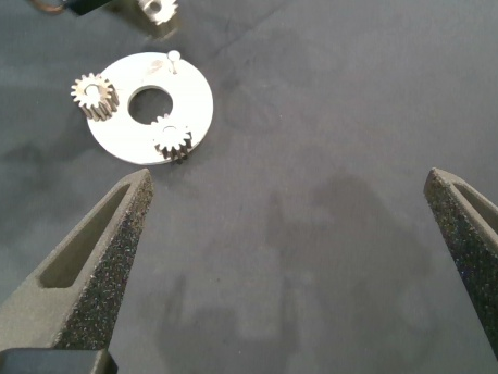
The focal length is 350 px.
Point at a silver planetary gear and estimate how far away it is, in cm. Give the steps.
Location: (95, 94)
Edge pixels: (81, 78), (111, 115)
Apparent size = √((111 − 81)² + (115 − 78)²) = 48 px
True size ≈ 4.8 cm
Depth = focal length × true size ÷ apparent size = 350 × 4.8 ÷ 48 = 35.0 cm
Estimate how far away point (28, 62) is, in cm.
40.4
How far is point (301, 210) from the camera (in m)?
0.38
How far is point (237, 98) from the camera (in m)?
0.41
